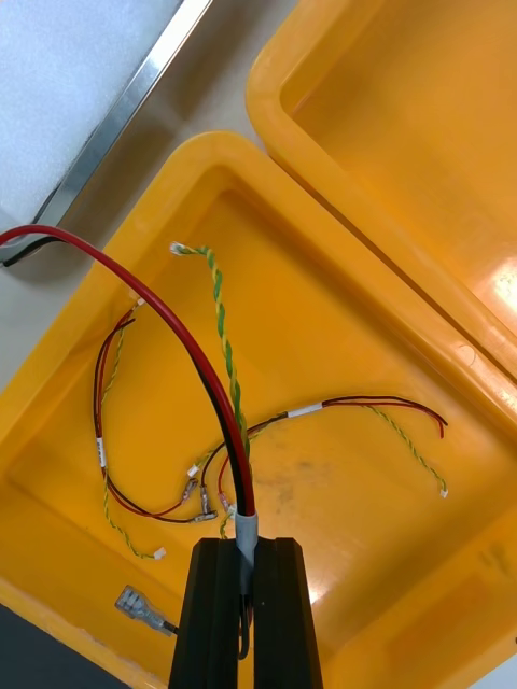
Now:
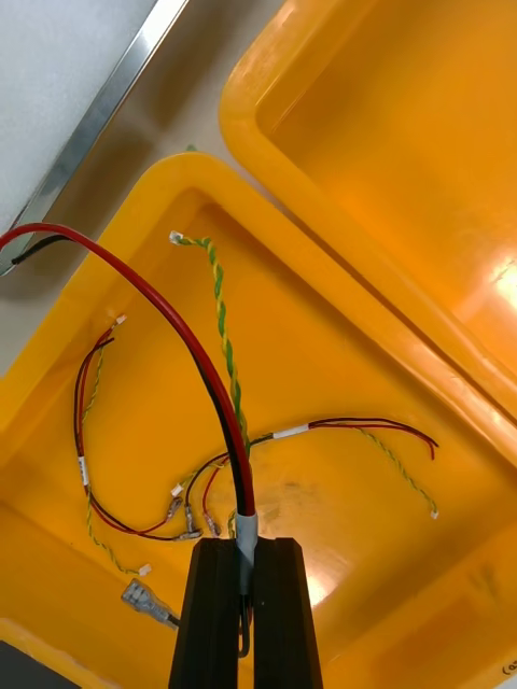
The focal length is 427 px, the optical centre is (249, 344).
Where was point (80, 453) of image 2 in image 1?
[98, 434]
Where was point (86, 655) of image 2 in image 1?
[104, 633]
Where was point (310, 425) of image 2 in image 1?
[324, 404]
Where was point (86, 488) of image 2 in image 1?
[103, 470]
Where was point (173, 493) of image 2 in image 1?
[190, 474]
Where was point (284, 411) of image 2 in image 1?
[298, 391]
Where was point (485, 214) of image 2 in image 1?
[489, 198]
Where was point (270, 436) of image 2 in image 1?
[285, 415]
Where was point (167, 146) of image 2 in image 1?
[188, 134]
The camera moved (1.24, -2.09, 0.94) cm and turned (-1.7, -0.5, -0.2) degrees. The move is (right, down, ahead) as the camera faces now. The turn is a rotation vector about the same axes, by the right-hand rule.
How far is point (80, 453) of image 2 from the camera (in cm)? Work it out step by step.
Match in image 1: (98, 434)
Lens distortion: small
With the camera's turn undone = (98, 434) rotated by (1.7, 0.5, 0.2) degrees = (103, 420)
Disparity in y = 420 - 453 = -33 px
Pixels from centre = 420 - 344 = 76 px
Depth = (focal length · move down - pixels from centre · move ahead) / disparity = (427 · (-2.09) - 76 · 0.94) / (-33) = (-892.43 - 71.44) / (-33) = -963.87 / (-33) = 29.2 cm
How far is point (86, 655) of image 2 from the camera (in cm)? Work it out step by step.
Match in image 1: (104, 633)
Lens distortion: too large to triangulate
Depth by eye ≈ 27.5 cm
